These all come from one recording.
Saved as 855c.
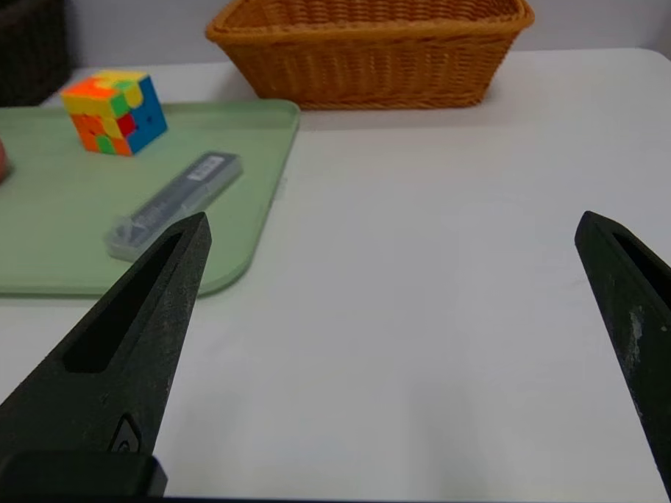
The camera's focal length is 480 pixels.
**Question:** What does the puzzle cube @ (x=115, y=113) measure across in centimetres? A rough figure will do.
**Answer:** It measures about 8 cm.

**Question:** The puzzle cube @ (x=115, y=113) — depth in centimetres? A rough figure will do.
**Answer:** 40 cm or so.

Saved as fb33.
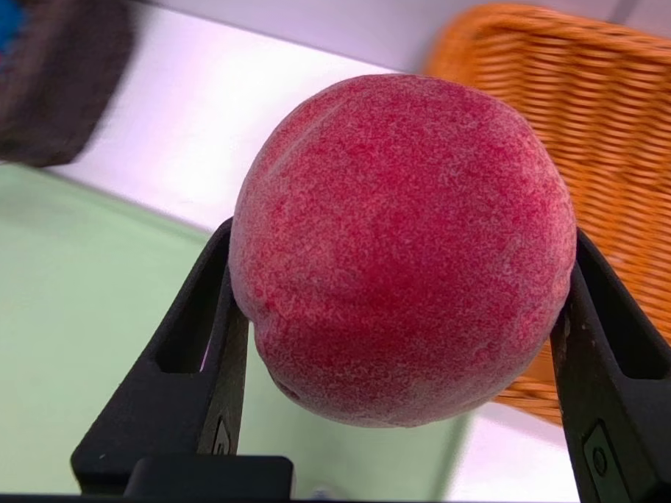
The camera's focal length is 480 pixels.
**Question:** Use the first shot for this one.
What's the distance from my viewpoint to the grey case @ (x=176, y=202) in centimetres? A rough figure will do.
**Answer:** It's about 34 cm away.

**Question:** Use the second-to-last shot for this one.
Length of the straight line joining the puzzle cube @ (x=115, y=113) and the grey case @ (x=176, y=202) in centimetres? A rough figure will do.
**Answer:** 13 cm or so.

